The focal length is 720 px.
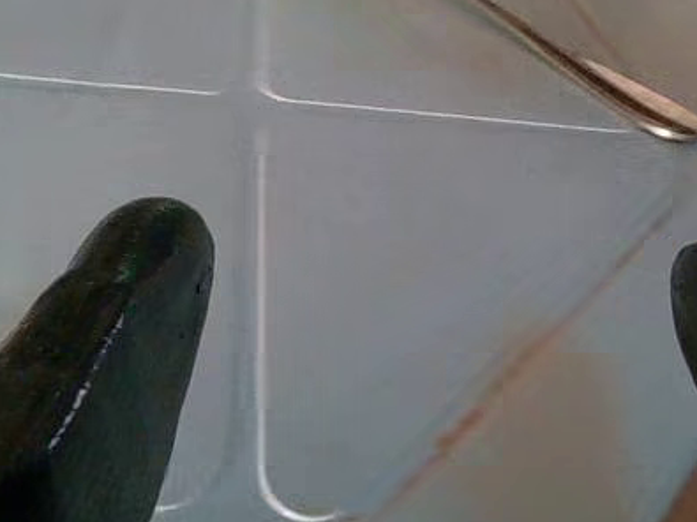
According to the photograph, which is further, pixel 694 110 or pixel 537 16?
pixel 537 16

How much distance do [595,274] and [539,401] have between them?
35 millimetres

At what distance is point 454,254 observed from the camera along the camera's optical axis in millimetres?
151

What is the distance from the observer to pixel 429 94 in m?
0.192

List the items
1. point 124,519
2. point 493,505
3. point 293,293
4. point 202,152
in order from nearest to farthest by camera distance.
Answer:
point 124,519 → point 493,505 → point 293,293 → point 202,152

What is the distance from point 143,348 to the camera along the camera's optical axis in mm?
77

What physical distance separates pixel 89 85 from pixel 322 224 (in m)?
0.082

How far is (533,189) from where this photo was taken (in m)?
0.166

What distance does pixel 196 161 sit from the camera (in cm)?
17.0

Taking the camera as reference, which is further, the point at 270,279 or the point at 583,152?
the point at 583,152

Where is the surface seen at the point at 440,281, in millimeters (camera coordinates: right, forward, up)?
(19, 145, -4)

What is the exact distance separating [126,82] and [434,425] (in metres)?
0.127

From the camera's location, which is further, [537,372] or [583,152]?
[583,152]

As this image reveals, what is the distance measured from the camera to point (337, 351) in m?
0.133

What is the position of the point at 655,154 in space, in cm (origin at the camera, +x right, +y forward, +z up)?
(7.8, 17.7, 2.7)

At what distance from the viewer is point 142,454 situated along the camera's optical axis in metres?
0.079

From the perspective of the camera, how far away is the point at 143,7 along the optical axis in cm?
22.2

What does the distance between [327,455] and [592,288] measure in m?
0.065

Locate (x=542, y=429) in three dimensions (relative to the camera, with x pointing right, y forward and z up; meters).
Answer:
(0.034, 0.124, -0.029)

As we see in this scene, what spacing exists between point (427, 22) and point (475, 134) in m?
0.058

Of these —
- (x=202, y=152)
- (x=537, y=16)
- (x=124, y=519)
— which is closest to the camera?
(x=124, y=519)

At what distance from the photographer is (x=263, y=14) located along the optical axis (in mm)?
221

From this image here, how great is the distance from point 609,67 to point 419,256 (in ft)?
0.329
